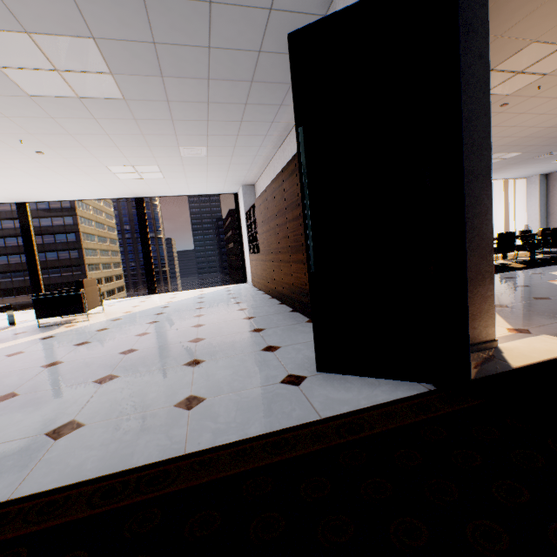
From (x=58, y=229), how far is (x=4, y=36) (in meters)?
70.5

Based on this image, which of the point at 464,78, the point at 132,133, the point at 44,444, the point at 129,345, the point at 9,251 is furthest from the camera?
the point at 9,251

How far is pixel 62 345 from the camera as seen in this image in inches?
146

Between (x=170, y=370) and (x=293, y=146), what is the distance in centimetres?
403

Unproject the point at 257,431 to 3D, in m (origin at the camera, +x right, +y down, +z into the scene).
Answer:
(-0.12, 0.84, 1.54)

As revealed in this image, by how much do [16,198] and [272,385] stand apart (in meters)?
9.14

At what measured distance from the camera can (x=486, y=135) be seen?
7.13 ft

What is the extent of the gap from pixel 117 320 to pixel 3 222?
239 feet

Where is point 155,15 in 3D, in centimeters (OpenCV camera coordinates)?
(-102, -218, 230)

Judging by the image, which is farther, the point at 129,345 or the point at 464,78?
the point at 129,345

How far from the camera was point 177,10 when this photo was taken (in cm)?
228

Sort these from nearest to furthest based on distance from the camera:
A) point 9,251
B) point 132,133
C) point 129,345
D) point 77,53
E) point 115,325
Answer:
point 77,53 → point 129,345 → point 132,133 → point 115,325 → point 9,251

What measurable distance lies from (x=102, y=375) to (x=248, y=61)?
3476 millimetres

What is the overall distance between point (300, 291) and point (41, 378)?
9.91 feet

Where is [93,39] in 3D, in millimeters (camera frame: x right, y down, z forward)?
(-1651, -2133, 2486)

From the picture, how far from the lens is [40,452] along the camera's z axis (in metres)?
1.53

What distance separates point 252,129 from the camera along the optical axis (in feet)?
15.1

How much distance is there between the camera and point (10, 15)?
7.14ft

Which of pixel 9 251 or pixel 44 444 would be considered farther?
pixel 9 251

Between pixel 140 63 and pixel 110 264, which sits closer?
pixel 140 63

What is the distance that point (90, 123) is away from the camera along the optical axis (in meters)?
3.90

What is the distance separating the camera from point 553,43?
316 cm

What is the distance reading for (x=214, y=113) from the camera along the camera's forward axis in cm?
397
